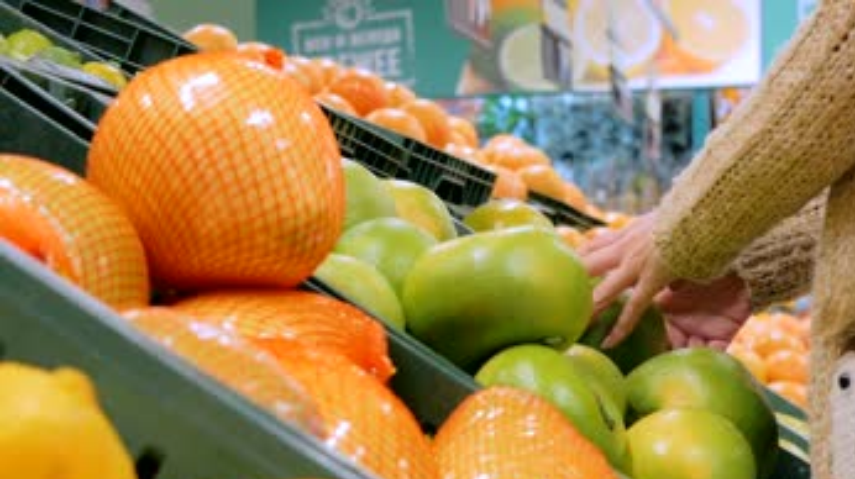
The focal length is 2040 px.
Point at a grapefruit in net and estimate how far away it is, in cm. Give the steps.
Location: (223, 174)
Endpoints: (119, 95), (327, 253)
Span in the image = sqrt((327 - 119)^2 + (253 - 95)^2) = 261 px
Actual span: about 15.8 cm
Distance from the camera = focal length * actual span / span in the image = 2040 * 15.8 / 261 = 123.5 cm
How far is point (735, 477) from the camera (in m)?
1.409
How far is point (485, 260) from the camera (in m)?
1.443
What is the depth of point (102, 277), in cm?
116.9
